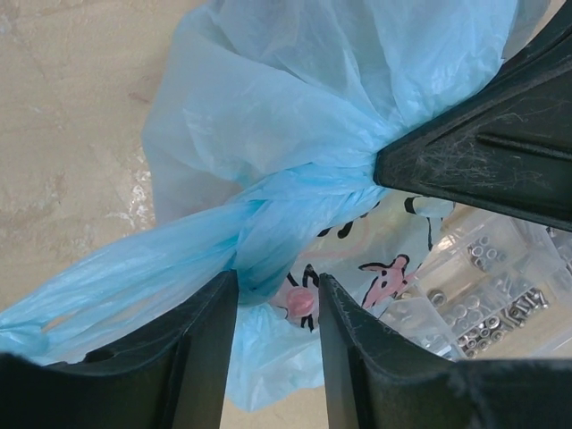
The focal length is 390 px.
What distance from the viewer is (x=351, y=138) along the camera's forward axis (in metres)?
0.130

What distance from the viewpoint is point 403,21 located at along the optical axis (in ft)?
0.405

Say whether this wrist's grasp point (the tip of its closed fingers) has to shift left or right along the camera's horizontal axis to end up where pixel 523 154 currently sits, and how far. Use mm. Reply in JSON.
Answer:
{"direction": "right", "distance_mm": 85}

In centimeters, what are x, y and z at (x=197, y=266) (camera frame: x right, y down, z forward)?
(-3.5, 2.1, 15.4)

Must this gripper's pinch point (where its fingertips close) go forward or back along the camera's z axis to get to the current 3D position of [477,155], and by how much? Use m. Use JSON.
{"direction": "back", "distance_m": 0.018}

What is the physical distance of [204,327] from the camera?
0.307 feet

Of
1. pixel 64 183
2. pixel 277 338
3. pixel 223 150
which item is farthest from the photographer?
pixel 64 183

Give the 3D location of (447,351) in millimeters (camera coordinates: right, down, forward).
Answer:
(143, 122, 333)

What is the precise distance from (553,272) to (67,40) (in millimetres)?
426

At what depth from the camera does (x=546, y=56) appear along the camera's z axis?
0.393ft

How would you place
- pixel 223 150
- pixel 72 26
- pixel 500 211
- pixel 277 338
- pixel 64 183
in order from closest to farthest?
pixel 500 211
pixel 223 150
pixel 277 338
pixel 72 26
pixel 64 183

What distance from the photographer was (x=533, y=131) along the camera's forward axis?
0.413 ft

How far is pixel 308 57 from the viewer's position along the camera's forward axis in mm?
136

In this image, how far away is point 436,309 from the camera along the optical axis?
0.328 metres

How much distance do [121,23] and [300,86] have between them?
0.645ft

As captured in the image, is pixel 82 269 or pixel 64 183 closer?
pixel 82 269

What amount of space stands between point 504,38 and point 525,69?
0.013 m

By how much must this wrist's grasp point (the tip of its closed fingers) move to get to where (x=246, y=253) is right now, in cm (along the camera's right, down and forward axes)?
(-1.2, -1.1, 0.0)

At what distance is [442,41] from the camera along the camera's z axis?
0.395ft

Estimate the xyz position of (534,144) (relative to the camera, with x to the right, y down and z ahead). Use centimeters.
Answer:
(8.3, -2.3, 12.5)

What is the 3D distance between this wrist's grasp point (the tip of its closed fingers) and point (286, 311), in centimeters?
2.5

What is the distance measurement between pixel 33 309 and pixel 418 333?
0.287 metres

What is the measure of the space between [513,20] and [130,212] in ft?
0.880

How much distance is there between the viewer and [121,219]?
0.979ft

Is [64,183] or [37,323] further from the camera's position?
[64,183]

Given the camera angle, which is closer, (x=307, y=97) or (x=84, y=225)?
(x=307, y=97)
